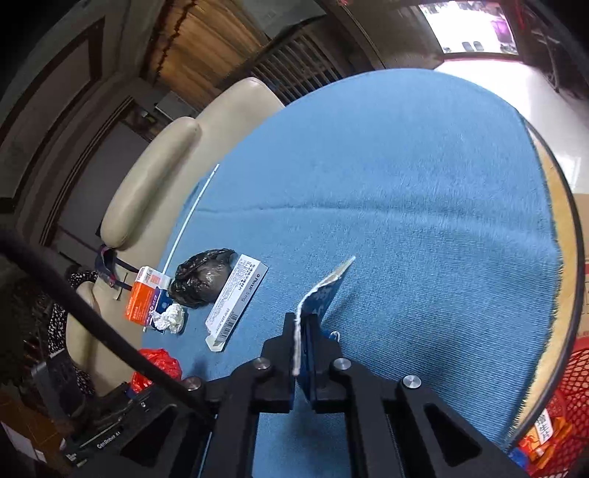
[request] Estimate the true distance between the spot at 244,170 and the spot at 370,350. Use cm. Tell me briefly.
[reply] Estimated: 45.9 cm.
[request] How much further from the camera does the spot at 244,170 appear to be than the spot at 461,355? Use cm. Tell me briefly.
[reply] Roughly 37.4 cm farther from the camera.
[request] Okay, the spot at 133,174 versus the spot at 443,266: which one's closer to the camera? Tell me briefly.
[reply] the spot at 443,266
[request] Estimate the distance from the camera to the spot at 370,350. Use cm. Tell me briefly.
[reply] Looks like 14.4 cm.
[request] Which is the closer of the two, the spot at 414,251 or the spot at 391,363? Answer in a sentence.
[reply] The spot at 391,363 sits closer.
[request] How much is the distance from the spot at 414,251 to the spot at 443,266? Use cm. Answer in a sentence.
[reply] They're about 2.7 cm apart.
